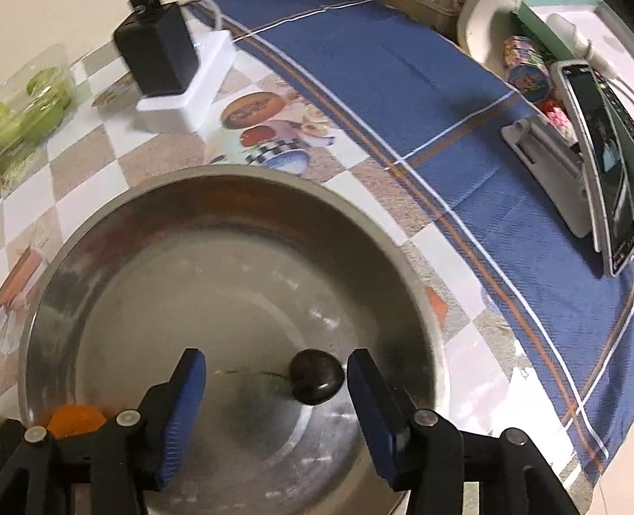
(1) How far from the camera would you say pixel (241, 307) is? Answer in a sentence.
Solution: In camera coordinates, pixel (241, 307) has a depth of 17.7 cm.
(2) depth of pixel (75, 254)
Answer in a sentence.
Solution: Pixel (75, 254) lies at roughly 15.6 cm from the camera.
(3) Give me the range from the camera to pixel (478, 202). Answer in a sentence.
Solution: The depth of pixel (478, 202) is 20.7 cm.
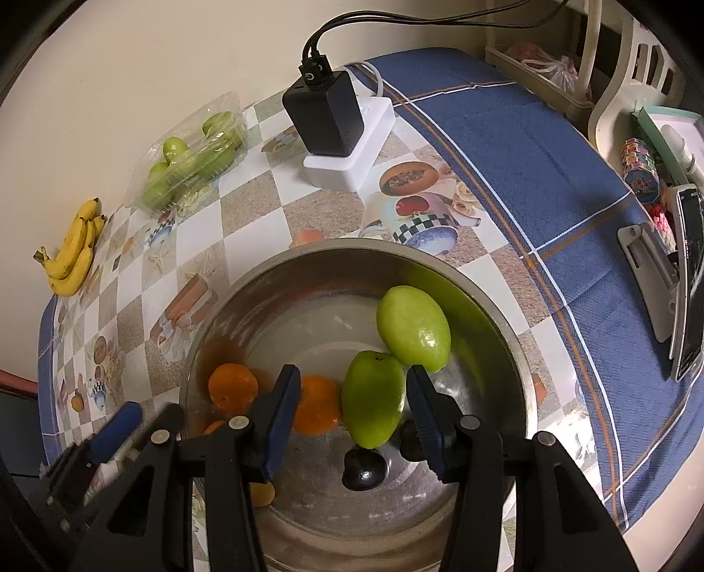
(4) How far from the camera would you say pixel (509, 137) is? Answer in a sentence.
Solution: In camera coordinates, pixel (509, 137) has a depth of 20.5 cm.
(5) depth of pixel (510, 275)
Answer in a sentence.
Solution: Pixel (510, 275) lies at roughly 16.9 cm from the camera.
(6) Give me the range from the camera to pixel (321, 246). Answer in a sentence.
Solution: The depth of pixel (321, 246) is 17.3 cm.
